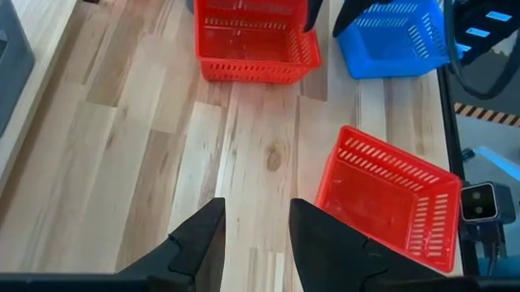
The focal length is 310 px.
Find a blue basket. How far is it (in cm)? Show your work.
Location: (393, 40)
Edges: (340, 44), (443, 31)
Size in the image = sqrt((443 - 340)**2 + (44 - 31)**2) = 104 px
Actual size ~ 15.0 cm
Distance from the camera = focal length * actual size / size in the image = 310 * 15.0 / 104 = 44.7 cm
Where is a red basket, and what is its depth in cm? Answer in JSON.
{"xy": [387, 191], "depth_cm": 39.6}
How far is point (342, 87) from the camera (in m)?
0.44
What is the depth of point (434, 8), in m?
0.45
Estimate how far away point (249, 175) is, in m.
0.37
